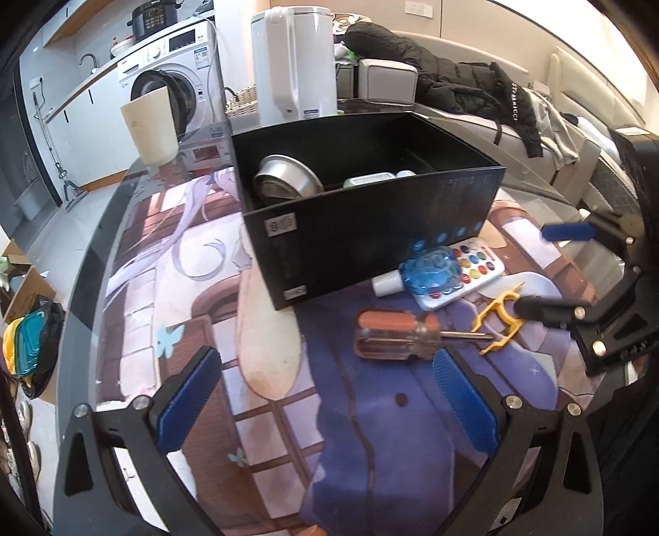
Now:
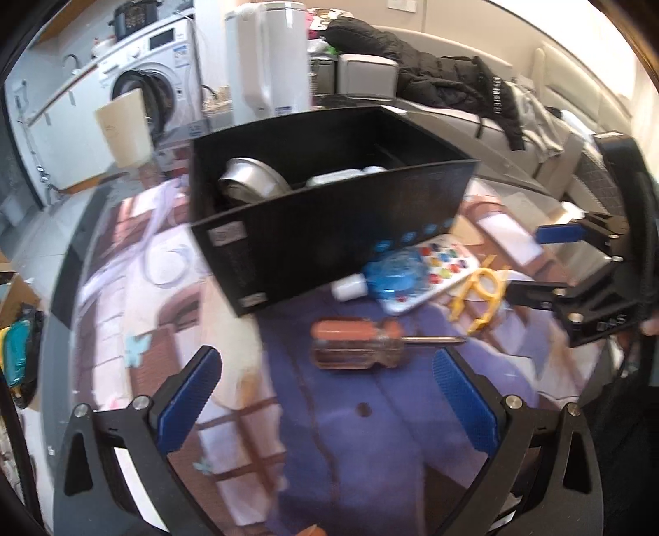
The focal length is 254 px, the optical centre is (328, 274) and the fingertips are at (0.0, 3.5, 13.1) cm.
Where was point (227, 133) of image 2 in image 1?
[263, 132]
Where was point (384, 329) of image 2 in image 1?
[422, 322]
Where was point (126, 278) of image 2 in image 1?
[157, 270]
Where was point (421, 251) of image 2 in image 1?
[453, 252]
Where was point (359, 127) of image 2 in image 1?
[390, 132]
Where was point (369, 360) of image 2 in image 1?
[408, 352]
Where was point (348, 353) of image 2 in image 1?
[390, 344]
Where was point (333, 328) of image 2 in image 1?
[377, 319]
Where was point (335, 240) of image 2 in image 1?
[372, 239]
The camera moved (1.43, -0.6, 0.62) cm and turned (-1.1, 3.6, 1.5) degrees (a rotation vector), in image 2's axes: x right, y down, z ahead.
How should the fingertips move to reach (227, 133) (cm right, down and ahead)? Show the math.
Same point in image 1: (263, 132)
Lens distortion: too large to triangulate
Depth by eye ≈ 16.1 cm
Right of the camera ≈ -7.7 cm
Down from the camera ≈ -10.7 cm
From the fingertips = (right, down, depth) - fingertips = (-7.7, -10.7, 16.1) - (0.0, 3.5, 13.1) = (-7.7, -14.2, 3.0) cm
Between the fingers? no
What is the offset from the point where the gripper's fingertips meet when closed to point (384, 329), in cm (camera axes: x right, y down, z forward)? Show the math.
Same point in image 1: (422, 322)
Lens distortion: too large to triangulate
Depth by eye ≈ 11.7 cm
Right of the camera = (x - centre x) * depth / focal length = (384 - 328) * 11.7 / 254 = 2.6 cm
Down from the camera = (y - centre y) * depth / focal length = (329 - 274) * 11.7 / 254 = 2.5 cm
From the fingertips = (right, down, depth) - fingertips = (2.6, 2.5, 11.7) - (0.0, 3.5, 13.1) = (2.6, -1.0, -1.4) cm
Between the fingers? maybe
